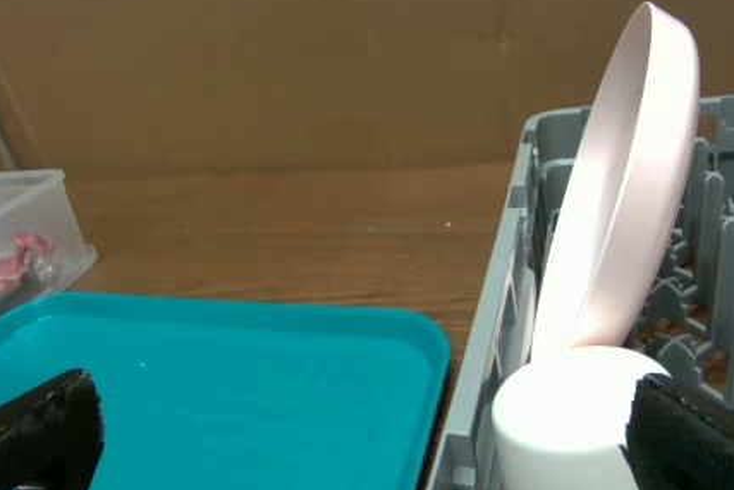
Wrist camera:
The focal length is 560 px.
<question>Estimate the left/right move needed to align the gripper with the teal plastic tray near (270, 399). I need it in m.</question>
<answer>left by 0.061 meters</answer>
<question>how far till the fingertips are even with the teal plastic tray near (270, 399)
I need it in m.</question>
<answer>0.201 meters</answer>
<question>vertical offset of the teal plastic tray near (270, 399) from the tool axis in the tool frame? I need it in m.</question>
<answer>down by 0.196 meters</answer>
